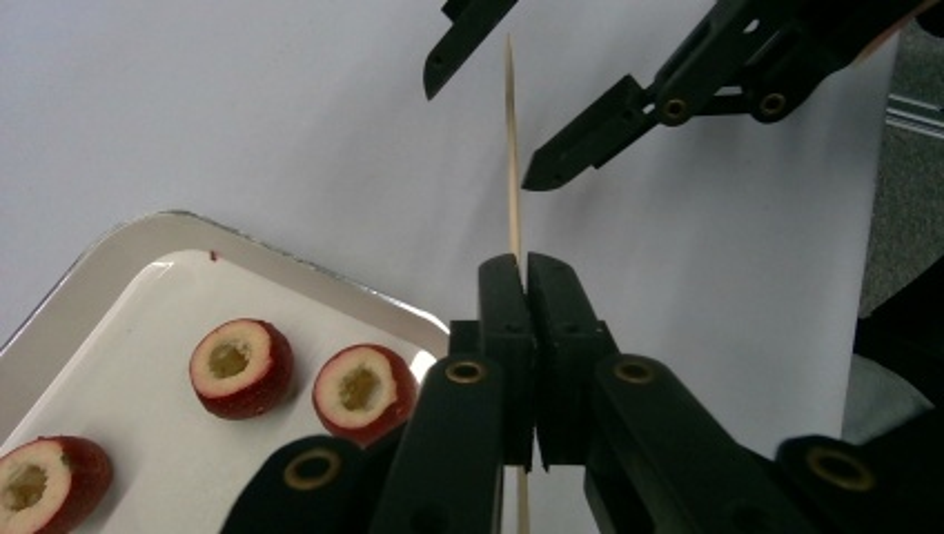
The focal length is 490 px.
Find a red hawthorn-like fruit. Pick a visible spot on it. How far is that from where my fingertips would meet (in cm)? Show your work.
Where the fingertips would meet: at (513, 299), depth ≈ 11.4 cm
Red hawthorn-like fruit: at (241, 361), depth ≈ 15.6 cm
Ahead = object depth - fingertip depth = 15.6 - 11.4 = 4.2 cm
Right of the fingertips ≈ -8.4 cm
Down from the fingertips ≈ 2.3 cm
Distance = √(ahead² + right² + down²) = √(4.2² + (-8.4)² + 2.3²) = 9.7 cm
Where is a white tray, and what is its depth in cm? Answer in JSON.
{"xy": [174, 274], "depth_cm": 18.4}
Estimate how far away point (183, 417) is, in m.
0.16
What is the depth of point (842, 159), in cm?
19.7
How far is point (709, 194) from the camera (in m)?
0.19
